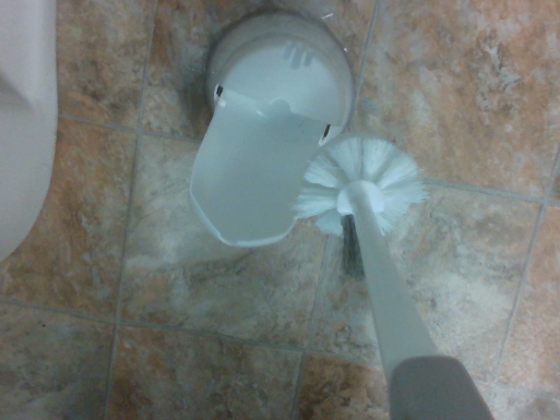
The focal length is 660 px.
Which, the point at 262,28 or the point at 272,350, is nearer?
the point at 262,28

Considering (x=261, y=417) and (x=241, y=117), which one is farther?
(x=261, y=417)

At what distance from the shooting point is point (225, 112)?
1.758ft

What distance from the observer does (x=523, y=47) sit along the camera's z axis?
60.1 centimetres

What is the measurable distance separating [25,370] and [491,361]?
484 millimetres

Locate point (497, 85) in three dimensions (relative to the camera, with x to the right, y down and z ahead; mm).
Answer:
(200, -115, 611)

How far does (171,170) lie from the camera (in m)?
0.642

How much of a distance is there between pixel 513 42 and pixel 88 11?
385mm

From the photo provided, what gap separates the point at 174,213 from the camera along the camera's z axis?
2.143ft

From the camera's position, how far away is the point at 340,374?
69.6 cm

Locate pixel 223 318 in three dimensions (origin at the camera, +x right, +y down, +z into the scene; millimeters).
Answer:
(-58, 111, 683)

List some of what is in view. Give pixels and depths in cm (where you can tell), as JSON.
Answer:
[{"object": "brush holder", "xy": [267, 126], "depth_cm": 55.6}, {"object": "floor tiles", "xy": [496, 82], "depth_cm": 61.0}, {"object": "toilet brush", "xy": [365, 186]}]

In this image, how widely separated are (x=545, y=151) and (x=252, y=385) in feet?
1.231

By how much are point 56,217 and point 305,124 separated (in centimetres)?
27.0

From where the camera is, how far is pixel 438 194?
64.1 cm

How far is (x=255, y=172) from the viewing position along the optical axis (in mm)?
523

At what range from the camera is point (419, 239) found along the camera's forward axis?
653mm
